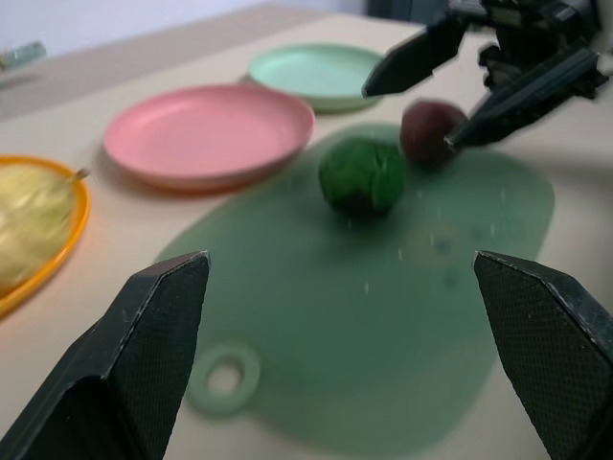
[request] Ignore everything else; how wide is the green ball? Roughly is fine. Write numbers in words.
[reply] Fifty-eight millimetres
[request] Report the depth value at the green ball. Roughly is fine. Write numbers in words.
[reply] Two hundred forty-five millimetres
